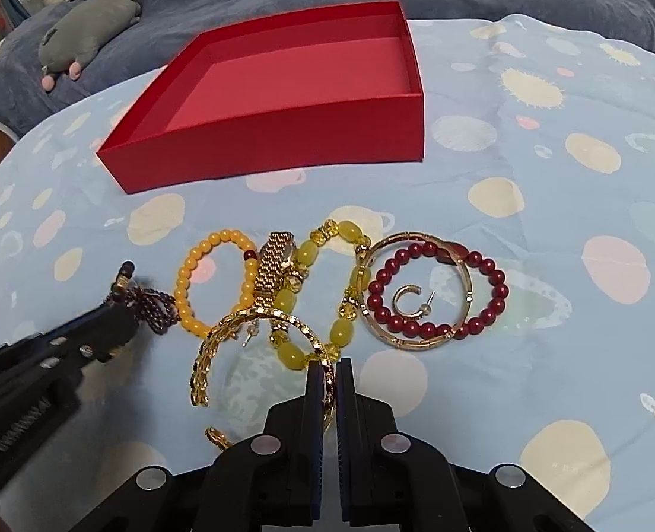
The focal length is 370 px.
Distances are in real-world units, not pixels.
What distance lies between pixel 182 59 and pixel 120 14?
102.2 centimetres

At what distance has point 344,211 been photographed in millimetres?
214

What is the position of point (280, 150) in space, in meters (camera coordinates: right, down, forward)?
(-0.030, -0.075, 0.232)

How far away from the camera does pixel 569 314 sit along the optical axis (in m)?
0.151

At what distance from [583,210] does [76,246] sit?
14.59 inches

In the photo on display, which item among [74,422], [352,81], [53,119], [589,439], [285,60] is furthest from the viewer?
[53,119]

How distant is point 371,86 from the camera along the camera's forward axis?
295 millimetres

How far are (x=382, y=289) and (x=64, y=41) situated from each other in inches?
49.95

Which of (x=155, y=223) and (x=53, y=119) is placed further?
(x=53, y=119)

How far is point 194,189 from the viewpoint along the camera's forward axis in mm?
256

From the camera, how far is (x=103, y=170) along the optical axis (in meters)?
0.314

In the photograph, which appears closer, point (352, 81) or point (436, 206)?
point (436, 206)

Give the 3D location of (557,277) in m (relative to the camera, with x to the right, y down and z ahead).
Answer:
(0.118, 0.005, 0.164)

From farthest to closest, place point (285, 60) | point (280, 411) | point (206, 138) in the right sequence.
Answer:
1. point (285, 60)
2. point (206, 138)
3. point (280, 411)

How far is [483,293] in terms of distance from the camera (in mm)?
168

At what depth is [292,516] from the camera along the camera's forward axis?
0.207 ft

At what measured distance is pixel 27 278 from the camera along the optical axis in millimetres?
249

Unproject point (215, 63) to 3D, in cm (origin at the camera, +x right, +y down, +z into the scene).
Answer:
(-14.1, -25.7, 40.1)

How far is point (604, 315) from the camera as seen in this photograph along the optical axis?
0.146 meters

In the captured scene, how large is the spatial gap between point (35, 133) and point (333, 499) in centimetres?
74.5

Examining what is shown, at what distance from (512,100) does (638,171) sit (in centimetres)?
11.8

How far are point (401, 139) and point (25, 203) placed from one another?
429 millimetres

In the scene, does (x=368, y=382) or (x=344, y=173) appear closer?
(x=368, y=382)
